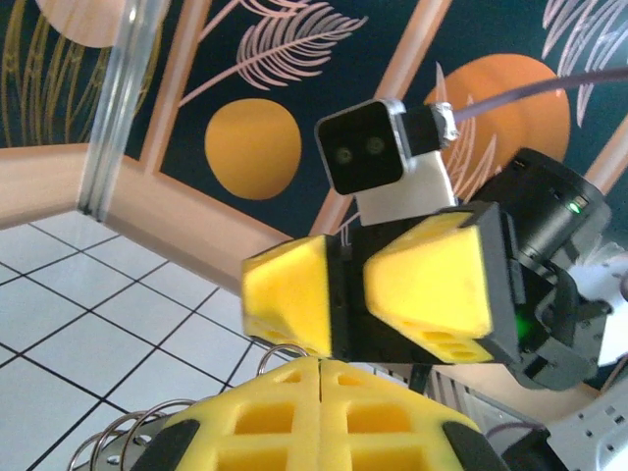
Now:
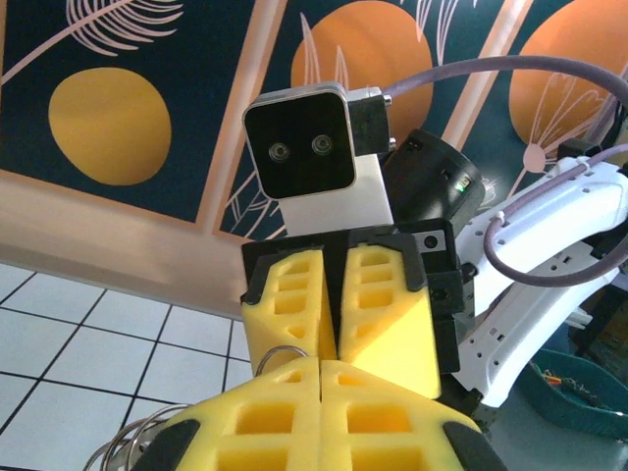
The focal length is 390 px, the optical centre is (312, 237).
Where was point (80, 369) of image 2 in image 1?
[188, 348]
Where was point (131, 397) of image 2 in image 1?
[223, 384]
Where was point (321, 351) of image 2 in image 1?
moved
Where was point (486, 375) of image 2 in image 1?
[595, 459]
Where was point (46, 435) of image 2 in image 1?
[154, 393]
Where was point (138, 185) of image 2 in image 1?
[264, 201]
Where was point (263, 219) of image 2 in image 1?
hidden
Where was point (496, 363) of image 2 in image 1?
[610, 448]
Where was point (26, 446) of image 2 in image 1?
[139, 398]
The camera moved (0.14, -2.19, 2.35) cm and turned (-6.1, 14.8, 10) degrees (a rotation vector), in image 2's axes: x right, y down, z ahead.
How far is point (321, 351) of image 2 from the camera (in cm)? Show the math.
In image 1: it moved, so can't triangulate
Depth by eye ≈ 10.8 cm
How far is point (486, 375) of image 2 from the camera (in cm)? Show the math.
In image 1: (595, 459)
Lens distortion: small
Corrected for the turn = (595, 459) rotated by (6.1, -14.8, -10) degrees = (479, 347)
Parallax in y = 347 − 375 = -28 px
Pixels from centre = 347 − 237 = 110 px
Depth = (focal length × move down − pixels from centre × move ahead) / parallax = (390 × (-2.19) − 110 × 2.35) / (-28) = (-854.1 − 258.5) / (-28) = -1112.6 / (-28) = 39.7 cm
